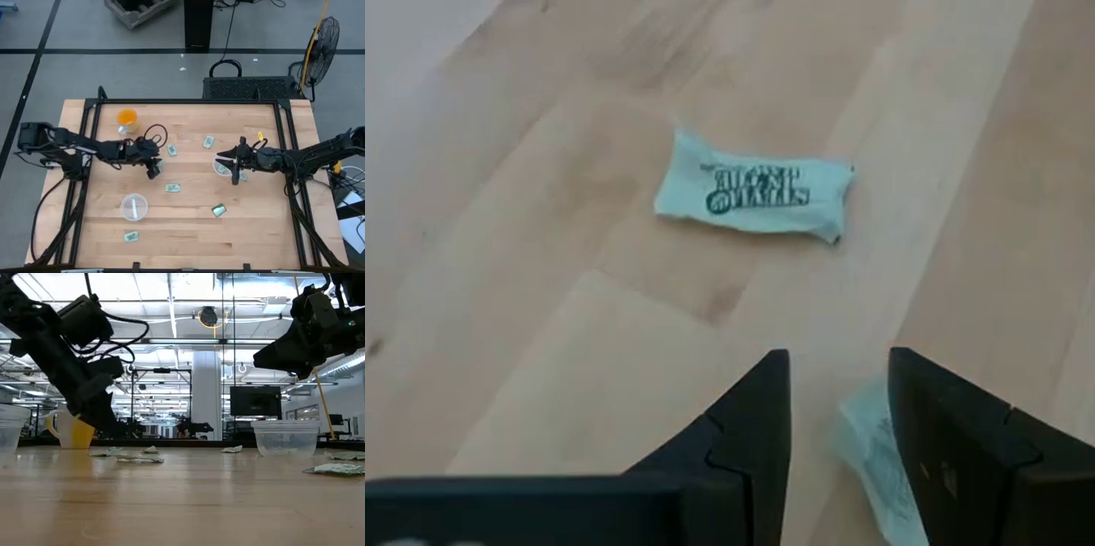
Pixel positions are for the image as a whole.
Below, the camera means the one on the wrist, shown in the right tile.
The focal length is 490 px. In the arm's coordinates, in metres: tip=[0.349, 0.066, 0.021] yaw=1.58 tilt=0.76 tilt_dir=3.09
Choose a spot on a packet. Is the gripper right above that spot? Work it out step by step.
Packet: pixel (865, 447)
Going straight down, the gripper lands at: (821, 388)
Gap right in the picture ≈ 0.011 m
Gap up in the picture ≈ -0.016 m
Picture right, in the arm's axes = (cos(yaw), sin(yaw)) = (cos(1.58), sin(1.58)) = (-0.009, 1.000)
Picture up, in the arm's axes = (-sin(yaw), cos(yaw)) = (-1.000, -0.009)
Move = gap right × picture right + gap up × picture up = 0.011 × (-0.009, 1.000) + (-0.016) × (-1.000, -0.009) = (0.016, 0.011) m
New position = tip + move = (0.349, 0.066) + (0.016, 0.011) = (0.365, 0.077) m
Distance to move = √(0.016² + 0.011²) = 0.019 m
Lined up (within 0.02 m)? 0.019 < 0.02, so yes
